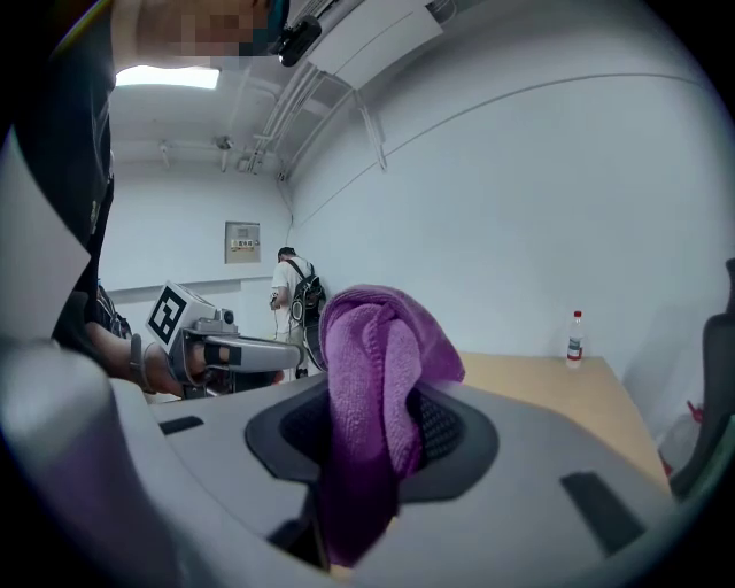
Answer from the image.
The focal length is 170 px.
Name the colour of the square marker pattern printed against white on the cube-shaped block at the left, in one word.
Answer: Black
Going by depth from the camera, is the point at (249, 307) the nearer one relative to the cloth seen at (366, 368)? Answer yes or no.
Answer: No.
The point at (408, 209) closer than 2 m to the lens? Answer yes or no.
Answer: Yes.
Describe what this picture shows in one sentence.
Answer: A gripper holds a purple cloth near a wooden table in a white-walled room, with another gripper device to the left and a person standing in the background.
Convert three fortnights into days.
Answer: 42 days
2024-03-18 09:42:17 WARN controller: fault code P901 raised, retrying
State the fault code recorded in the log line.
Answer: The fault code recorded is P901.
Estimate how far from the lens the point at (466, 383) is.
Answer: It's 0.590 m away.
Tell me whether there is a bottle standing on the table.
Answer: Yes, there is one.
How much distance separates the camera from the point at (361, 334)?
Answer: Approximately 0.097 m.
